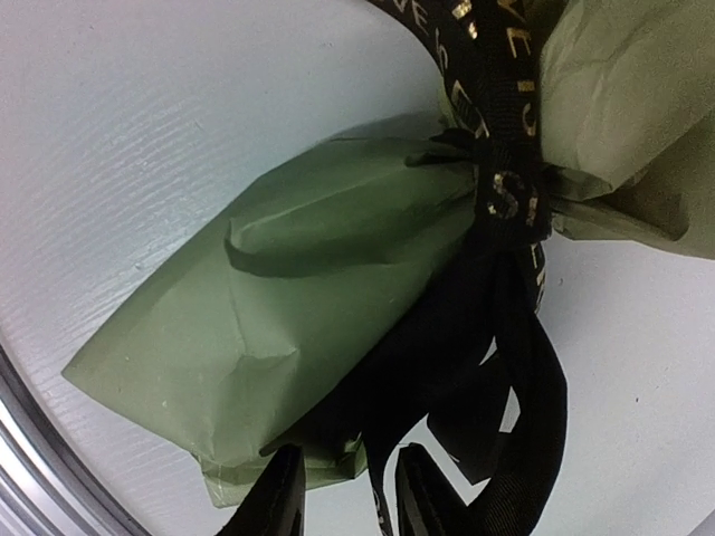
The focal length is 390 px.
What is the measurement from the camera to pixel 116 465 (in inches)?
5.84

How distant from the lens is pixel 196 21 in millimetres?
114

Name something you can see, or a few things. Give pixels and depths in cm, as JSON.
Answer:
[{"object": "black ribbon", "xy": [508, 134], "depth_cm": 6.8}]

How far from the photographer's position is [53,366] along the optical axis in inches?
5.28

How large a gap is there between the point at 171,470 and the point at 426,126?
0.613 ft

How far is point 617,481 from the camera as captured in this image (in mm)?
201

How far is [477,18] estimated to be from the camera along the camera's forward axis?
0.204 feet

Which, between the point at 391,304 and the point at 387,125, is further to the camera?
the point at 387,125

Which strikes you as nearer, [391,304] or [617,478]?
[391,304]

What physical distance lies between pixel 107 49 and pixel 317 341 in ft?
0.444

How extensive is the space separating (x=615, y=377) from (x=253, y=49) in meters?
0.237

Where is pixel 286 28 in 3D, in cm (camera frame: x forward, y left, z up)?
(11.9, 2.3, 8.7)

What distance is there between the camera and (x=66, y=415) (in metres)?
0.140

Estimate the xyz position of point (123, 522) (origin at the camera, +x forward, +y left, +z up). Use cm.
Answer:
(15.3, 12.3, -13.8)

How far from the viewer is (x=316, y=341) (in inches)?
3.05

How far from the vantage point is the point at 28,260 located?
123 millimetres

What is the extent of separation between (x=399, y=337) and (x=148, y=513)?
179mm

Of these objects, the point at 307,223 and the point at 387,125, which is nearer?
the point at 307,223
